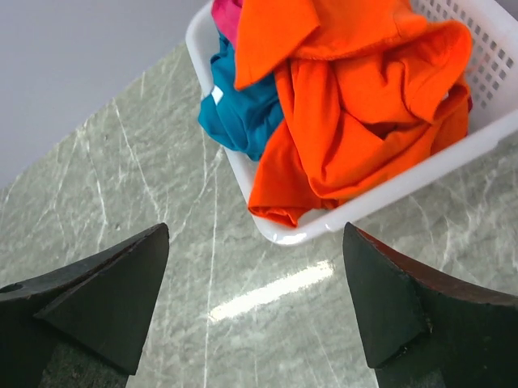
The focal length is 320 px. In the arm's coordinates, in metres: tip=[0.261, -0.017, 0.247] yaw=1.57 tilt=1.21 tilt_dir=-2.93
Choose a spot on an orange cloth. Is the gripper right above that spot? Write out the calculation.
Orange cloth: pixel (367, 72)
Spot straight below the gripper: (367, 261)
Gap right in the picture: about 0.039 m
Gap up in the picture: about 0.152 m
Picture right, in the arm's axes = (cos(yaw), sin(yaw)) = (cos(1.57), sin(1.57)) = (0.001, 1.000)
Picture up, in the arm's axes = (-sin(yaw), cos(yaw)) = (-1.000, 0.001)
Move = gap right * picture right + gap up * picture up = 0.039 * (0.001, 1.000) + 0.152 * (-1.000, 0.001) = (-0.152, 0.039) m
Target = tip + move = (0.261, -0.017) + (-0.152, 0.039) = (0.109, 0.022) m
Distance to move = sqrt((-0.152)^2 + 0.039^2) = 0.157 m
Lined up (within 0.02 m)? 0.157 >= 0.02, so no
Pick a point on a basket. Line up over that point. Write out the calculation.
Basket: pixel (494, 74)
Spot straight below the gripper: (367, 261)
Gap right in the picture: about 0.134 m
Gap up in the picture: about 0.149 m
Picture right, in the arm's axes = (cos(yaw), sin(yaw)) = (cos(1.57), sin(1.57)) = (0.001, 1.000)
Picture up, in the arm's axes = (-sin(yaw), cos(yaw)) = (-1.000, 0.001)
Move = gap right * picture right + gap up * picture up = 0.134 * (0.001, 1.000) + 0.149 * (-1.000, 0.001) = (-0.149, 0.134) m
Target = tip + move = (0.261, -0.017) + (-0.149, 0.134) = (0.112, 0.117) m
Distance to move = sqrt((-0.149)^2 + 0.134^2) = 0.200 m
Lined up before the move (within 0.02 m)? 0.200 >= 0.02, so no
